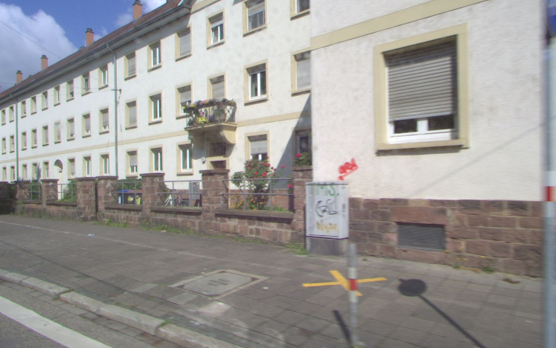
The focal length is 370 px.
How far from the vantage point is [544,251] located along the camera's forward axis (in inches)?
188

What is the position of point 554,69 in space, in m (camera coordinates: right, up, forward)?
(3.65, 1.33, 4.78)

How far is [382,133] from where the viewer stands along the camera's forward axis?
633 cm

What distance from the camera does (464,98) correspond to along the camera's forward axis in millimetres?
5513

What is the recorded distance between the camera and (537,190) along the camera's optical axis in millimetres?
4933

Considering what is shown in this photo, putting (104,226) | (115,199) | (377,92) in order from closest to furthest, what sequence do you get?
(377,92) < (104,226) < (115,199)

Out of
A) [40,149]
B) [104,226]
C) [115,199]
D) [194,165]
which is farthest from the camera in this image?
[40,149]

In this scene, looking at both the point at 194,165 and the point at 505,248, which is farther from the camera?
the point at 194,165

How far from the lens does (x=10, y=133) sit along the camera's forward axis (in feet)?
128

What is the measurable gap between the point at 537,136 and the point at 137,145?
855 inches

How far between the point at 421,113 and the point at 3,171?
47716 millimetres

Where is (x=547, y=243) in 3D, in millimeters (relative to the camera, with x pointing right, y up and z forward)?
(3569, -882, 4747)

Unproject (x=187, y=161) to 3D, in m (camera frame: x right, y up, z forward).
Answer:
(-4.87, 0.64, 19.86)

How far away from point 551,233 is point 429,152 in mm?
1940

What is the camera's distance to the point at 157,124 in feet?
70.4

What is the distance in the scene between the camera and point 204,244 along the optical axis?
8363 mm

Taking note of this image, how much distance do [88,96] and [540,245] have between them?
95.8ft

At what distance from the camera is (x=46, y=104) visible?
33.0m

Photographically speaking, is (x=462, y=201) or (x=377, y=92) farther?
(x=377, y=92)

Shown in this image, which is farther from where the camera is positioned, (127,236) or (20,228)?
(20,228)

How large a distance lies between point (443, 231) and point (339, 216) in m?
1.69

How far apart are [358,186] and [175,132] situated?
51.3ft

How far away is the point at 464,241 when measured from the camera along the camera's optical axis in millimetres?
5455
